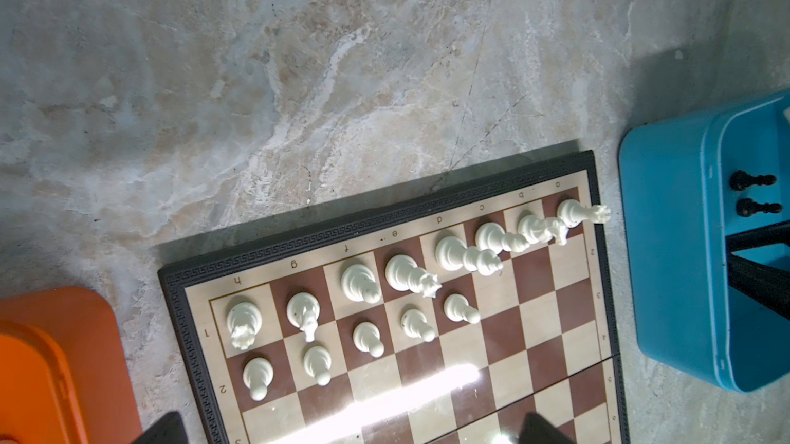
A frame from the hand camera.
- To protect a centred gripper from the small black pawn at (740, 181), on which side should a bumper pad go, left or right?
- Right.
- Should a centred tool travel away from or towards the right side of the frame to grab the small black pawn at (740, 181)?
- Towards.
